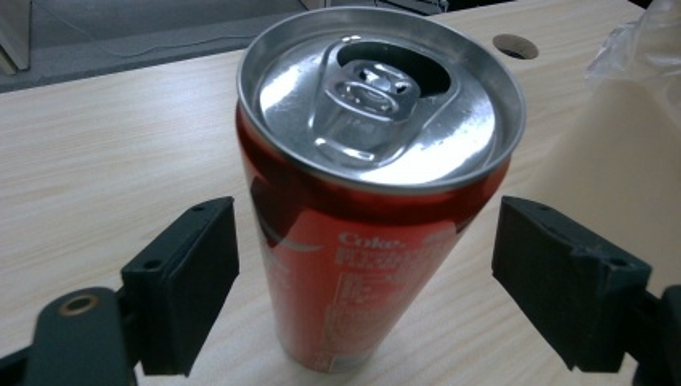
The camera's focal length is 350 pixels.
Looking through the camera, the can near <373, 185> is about 5.2 cm away.
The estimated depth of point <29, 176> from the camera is 21.8 cm.
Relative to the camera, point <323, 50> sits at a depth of 7.5 cm.
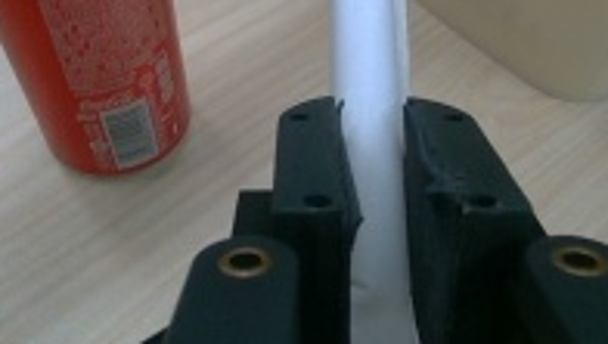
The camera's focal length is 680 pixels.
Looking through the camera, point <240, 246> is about 7.6 cm away.
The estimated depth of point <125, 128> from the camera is 23.0 cm.
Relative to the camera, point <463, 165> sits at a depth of 8.6 cm.
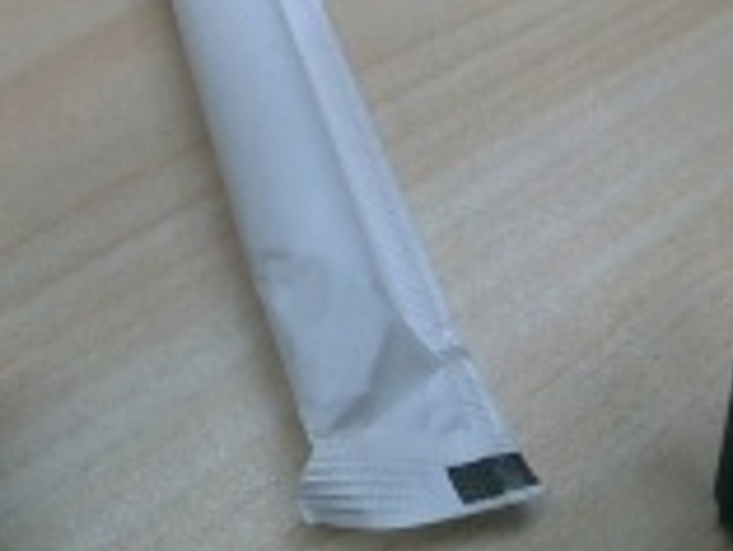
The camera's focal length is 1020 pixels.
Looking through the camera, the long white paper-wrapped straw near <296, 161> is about 11.3 cm away.
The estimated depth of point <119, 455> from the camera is 10.1 cm.
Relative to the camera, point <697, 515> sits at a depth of 10.5 cm.
